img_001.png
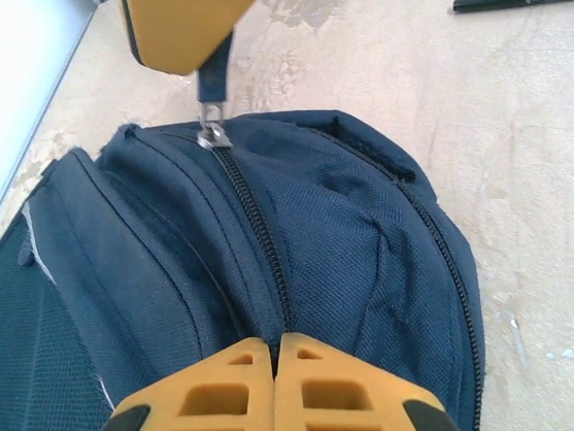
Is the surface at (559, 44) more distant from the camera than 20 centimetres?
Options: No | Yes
Yes
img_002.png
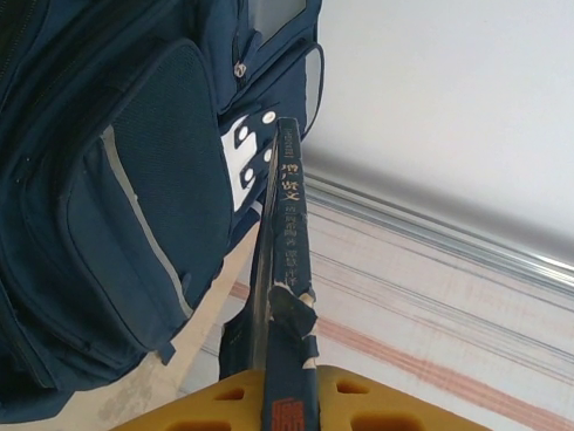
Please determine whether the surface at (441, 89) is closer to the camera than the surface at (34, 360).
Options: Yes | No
No
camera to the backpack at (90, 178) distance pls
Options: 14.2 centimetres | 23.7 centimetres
23.7 centimetres
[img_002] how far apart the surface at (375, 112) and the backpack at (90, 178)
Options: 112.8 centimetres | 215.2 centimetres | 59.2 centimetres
59.2 centimetres
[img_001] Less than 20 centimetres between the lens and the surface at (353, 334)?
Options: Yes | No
Yes
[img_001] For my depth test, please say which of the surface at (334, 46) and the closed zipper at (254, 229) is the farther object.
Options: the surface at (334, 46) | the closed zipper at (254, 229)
the surface at (334, 46)
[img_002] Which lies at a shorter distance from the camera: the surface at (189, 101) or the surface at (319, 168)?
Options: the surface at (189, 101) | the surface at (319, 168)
the surface at (189, 101)
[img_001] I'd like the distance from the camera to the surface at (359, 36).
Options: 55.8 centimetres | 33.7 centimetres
33.7 centimetres
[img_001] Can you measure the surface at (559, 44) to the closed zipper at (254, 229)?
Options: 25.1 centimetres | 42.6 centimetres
25.1 centimetres
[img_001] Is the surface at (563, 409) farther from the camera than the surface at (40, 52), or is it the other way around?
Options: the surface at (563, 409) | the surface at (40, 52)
the surface at (40, 52)
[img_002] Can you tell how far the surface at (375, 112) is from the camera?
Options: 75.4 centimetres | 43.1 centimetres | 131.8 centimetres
75.4 centimetres
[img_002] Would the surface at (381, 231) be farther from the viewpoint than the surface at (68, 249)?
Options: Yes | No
Yes
